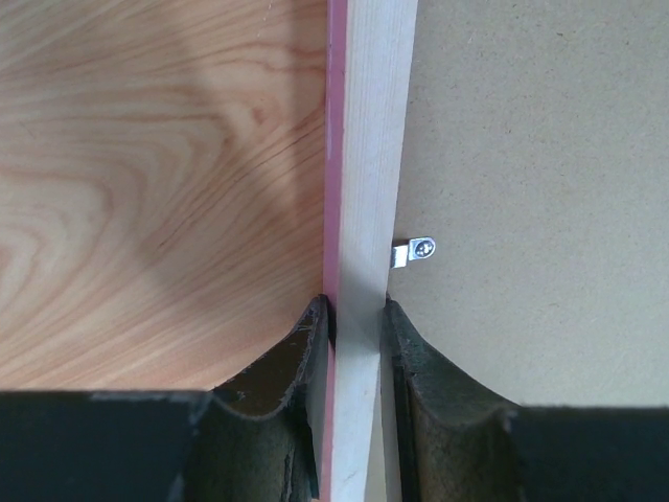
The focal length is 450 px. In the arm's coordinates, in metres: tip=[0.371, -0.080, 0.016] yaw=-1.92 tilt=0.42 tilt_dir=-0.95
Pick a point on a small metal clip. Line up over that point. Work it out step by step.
Small metal clip: at (415, 250)
Spot straight below the gripper: (356, 308)
Error right in the image ≈ 0.022 m
Error up in the image ≈ 0.016 m
Image right, in the arm's axes = (cos(yaw), sin(yaw)) = (cos(-1.92), sin(-1.92)) = (-0.342, -0.940)
Image up, in the arm's axes = (-sin(yaw), cos(yaw)) = (0.940, -0.342)
Move = error right × image right + error up × image up = 0.022 × (-0.342, -0.940) + 0.016 × (0.940, -0.342) = (0.008, -0.026) m
Goal = tip + move = (0.371, -0.080) + (0.008, -0.026) = (0.379, -0.106) m
Length of the move = √(0.008² + (-0.026)²) = 0.027 m
Already lined up (within 0.02 m)? 0.027 ≥ 0.02, so no
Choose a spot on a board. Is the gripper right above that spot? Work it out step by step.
Board: at (116, 117)
Spot straight below the gripper: (356, 308)
Error right in the image ≈ -0.058 m
Error up in the image ≈ 0.064 m
Image right, in the arm's axes = (cos(yaw), sin(yaw)) = (cos(-1.92), sin(-1.92)) = (-0.342, -0.940)
Image up, in the arm's axes = (-sin(yaw), cos(yaw)) = (0.940, -0.342)
Move = error right × image right + error up × image up = -0.058 × (-0.342, -0.940) + 0.064 × (0.940, -0.342) = (0.080, 0.033) m
Goal = tip + move = (0.371, -0.080) + (0.080, 0.033) = (0.451, -0.047) m
Length of the move = √(0.080² + 0.033²) = 0.087 m
Lined up (within 0.02 m)? 0.087 ≥ 0.02, so no
